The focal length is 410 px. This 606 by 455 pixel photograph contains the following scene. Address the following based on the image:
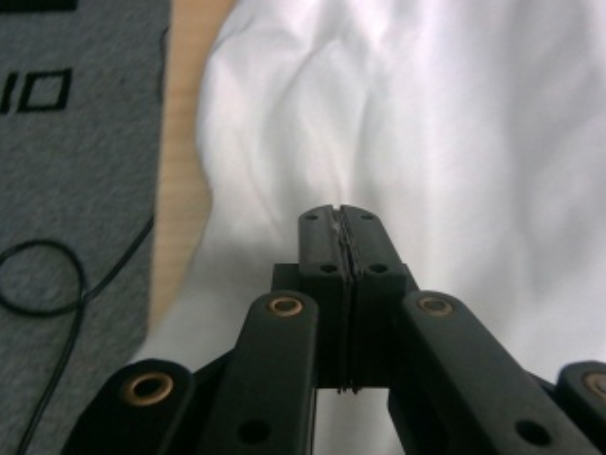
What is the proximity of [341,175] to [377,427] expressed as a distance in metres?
0.08

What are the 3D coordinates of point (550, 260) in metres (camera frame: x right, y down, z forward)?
(0.079, 0.011, 0.131)

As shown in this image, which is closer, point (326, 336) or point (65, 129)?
point (326, 336)

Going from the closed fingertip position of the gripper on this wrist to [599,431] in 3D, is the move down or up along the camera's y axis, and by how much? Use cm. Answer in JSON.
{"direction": "down", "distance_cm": 1.8}

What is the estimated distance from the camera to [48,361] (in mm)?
736

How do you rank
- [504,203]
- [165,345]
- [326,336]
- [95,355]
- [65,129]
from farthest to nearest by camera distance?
[65,129]
[95,355]
[504,203]
[165,345]
[326,336]

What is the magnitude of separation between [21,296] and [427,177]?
2.897 ft

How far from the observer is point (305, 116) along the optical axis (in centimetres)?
14.9

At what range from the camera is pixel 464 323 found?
69mm

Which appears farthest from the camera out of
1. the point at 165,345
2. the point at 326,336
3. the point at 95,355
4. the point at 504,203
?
the point at 95,355

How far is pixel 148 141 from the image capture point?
939 millimetres

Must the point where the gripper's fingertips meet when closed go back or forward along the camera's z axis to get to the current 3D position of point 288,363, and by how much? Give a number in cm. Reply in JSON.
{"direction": "back", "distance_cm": 5.4}

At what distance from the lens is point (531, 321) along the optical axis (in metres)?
0.12

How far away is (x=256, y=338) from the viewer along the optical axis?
0.214ft

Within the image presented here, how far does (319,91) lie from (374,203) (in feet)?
0.16

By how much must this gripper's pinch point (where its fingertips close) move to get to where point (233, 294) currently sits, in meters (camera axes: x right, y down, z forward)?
(-0.029, 0.013, 0.012)

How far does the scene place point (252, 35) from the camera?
0.535 ft

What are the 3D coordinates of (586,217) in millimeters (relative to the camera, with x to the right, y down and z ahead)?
(94, -3, 136)

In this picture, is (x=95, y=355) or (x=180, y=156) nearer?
(x=180, y=156)

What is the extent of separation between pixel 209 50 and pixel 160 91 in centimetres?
91.9

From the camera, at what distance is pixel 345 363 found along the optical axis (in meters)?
0.09

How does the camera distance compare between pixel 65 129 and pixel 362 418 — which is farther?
pixel 65 129

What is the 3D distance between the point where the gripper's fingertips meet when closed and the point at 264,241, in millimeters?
27

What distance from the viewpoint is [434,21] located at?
0.578ft

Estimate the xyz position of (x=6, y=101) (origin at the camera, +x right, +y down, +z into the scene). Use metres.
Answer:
(-0.722, -0.307, 0.983)

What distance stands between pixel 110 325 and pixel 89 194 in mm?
297

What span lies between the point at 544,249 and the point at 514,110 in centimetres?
5.8
